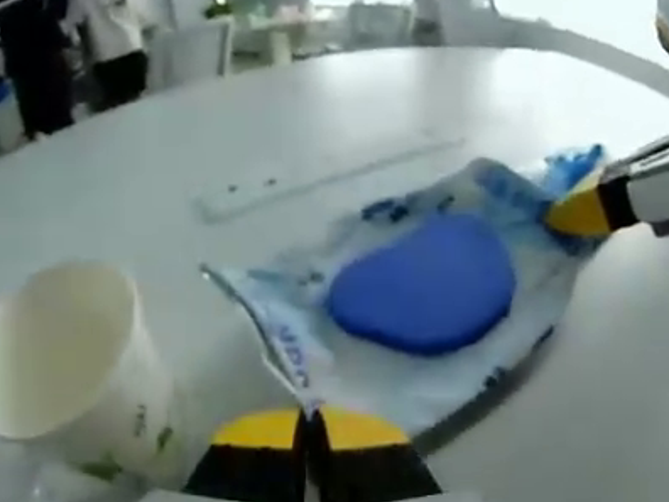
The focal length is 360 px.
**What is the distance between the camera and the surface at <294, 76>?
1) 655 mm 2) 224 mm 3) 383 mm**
1)

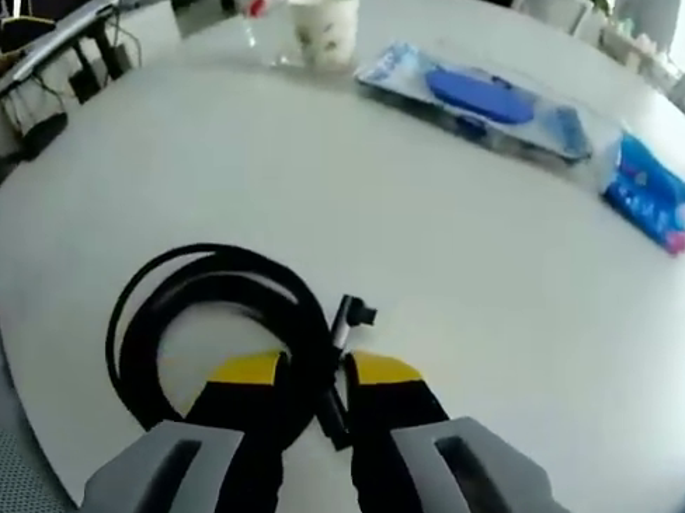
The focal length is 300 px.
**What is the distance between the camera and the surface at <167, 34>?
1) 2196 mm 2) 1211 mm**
2)

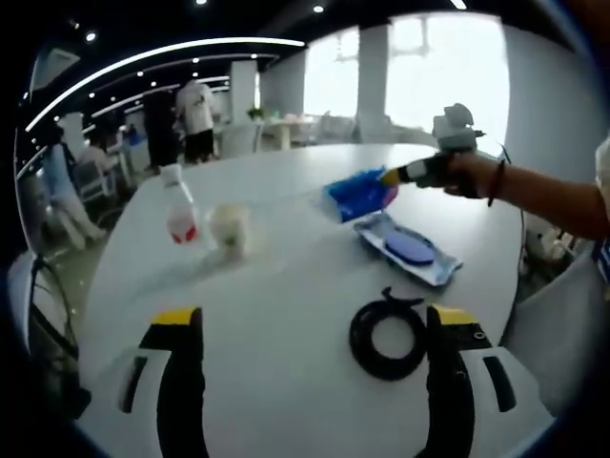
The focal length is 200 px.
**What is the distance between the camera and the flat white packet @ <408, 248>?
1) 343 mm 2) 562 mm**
1)

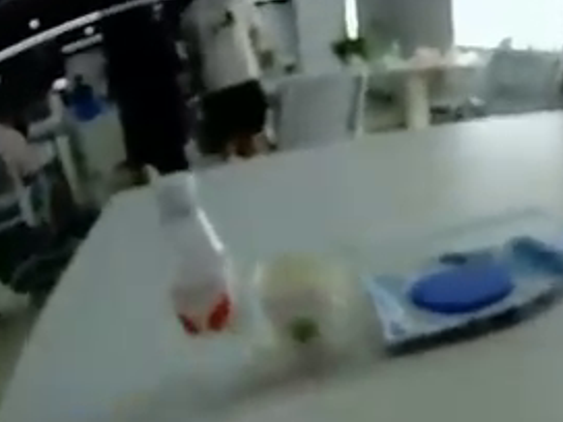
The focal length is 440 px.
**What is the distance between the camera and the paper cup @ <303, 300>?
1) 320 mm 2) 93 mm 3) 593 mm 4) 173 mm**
1)

